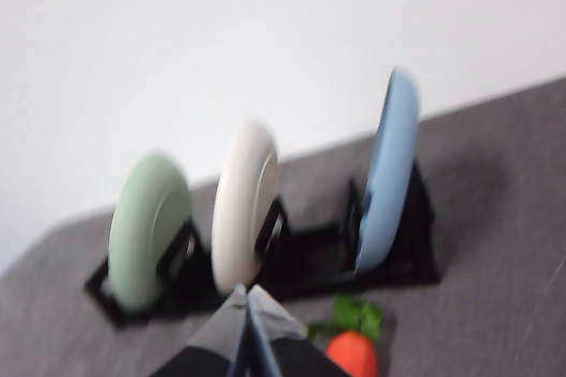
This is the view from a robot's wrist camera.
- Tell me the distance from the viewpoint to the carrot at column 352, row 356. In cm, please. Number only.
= 37.4
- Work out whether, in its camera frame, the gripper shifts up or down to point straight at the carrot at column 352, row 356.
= down
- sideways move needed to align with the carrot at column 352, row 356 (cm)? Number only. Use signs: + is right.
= 8.1
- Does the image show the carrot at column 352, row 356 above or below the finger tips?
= below
